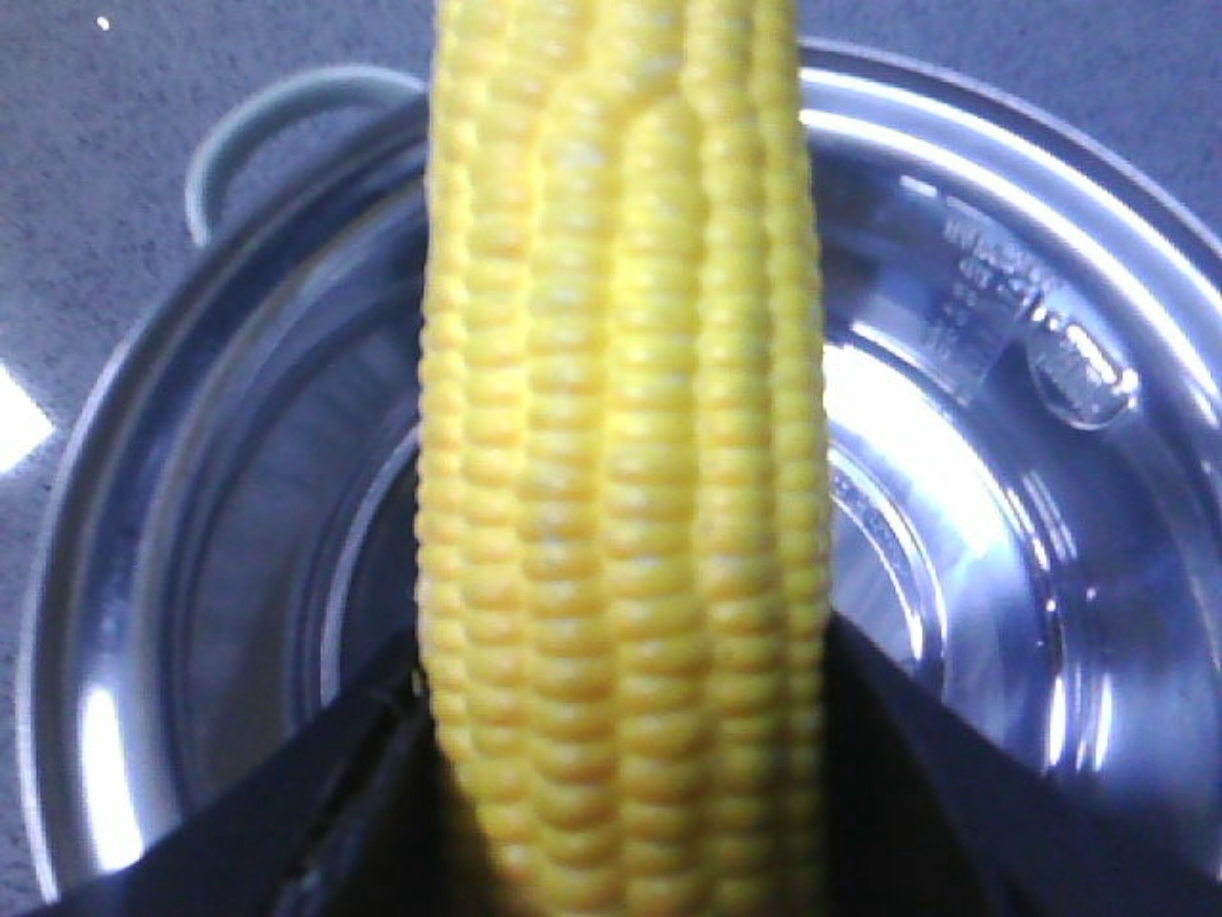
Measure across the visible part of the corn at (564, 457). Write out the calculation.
Actual size ~ 3.9 cm
Opposite edges: (421, 457), (821, 457)
Size in the image = 821 - 421 = 400 px
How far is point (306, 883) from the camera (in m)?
0.068
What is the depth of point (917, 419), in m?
0.255
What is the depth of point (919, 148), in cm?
21.1
